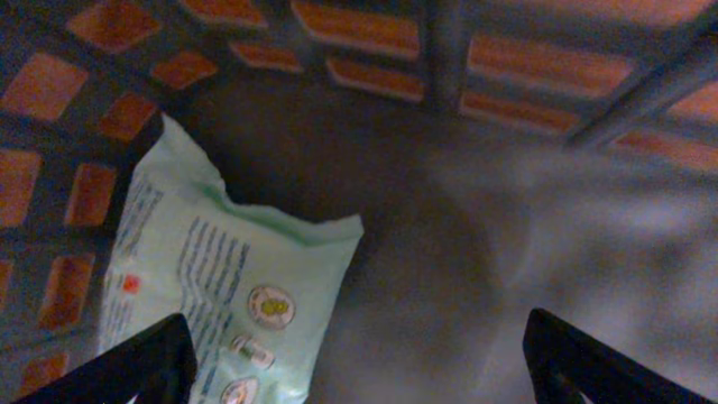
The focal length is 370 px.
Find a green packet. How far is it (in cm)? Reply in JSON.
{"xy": [222, 262], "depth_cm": 10.0}
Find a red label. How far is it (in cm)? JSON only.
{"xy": [130, 286], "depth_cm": 11.0}
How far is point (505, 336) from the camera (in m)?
0.108
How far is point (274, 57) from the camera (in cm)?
10.3
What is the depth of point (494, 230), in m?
0.109
